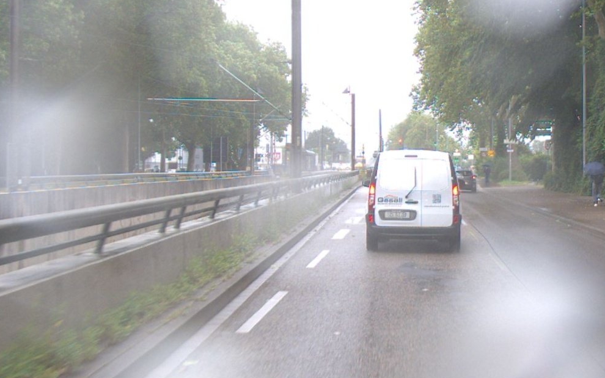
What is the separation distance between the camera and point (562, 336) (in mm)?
8803

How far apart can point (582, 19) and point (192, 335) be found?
45514 millimetres

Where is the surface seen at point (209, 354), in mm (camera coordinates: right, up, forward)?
(-744, -1273, 8146)

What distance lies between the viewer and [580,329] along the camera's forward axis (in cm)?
925

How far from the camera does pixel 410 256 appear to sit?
1690 centimetres

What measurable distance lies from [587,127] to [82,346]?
40.8m

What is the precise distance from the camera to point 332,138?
16960 mm

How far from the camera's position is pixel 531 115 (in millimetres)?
50869

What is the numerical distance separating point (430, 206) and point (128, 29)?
58.5 m

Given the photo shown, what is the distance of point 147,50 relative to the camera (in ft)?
256

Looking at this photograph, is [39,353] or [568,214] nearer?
[39,353]

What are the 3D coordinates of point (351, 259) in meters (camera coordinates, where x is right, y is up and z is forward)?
(0.83, -1.15, 16.84)

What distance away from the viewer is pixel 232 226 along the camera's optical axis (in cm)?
1463

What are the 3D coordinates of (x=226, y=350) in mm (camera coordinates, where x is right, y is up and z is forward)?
(-626, -1286, 8400)

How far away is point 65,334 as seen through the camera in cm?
710

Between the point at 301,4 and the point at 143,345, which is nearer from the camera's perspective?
the point at 143,345

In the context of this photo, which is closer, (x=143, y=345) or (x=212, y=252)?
(x=143, y=345)

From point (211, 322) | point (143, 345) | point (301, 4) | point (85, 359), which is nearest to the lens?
point (85, 359)

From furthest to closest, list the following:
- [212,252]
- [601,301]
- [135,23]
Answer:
[135,23], [212,252], [601,301]

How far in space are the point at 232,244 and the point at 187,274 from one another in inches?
141

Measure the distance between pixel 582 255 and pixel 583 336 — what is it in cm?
859

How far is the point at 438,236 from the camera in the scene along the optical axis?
17.0m

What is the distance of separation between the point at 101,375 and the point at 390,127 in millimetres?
10862
